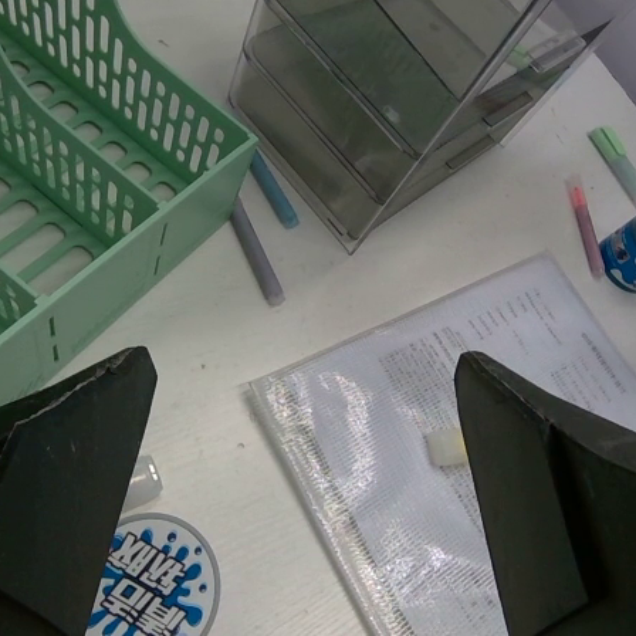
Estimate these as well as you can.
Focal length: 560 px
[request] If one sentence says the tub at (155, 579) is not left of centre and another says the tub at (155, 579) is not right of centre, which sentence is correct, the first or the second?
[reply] the second
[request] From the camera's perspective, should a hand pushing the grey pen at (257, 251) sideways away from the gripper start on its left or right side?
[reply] right
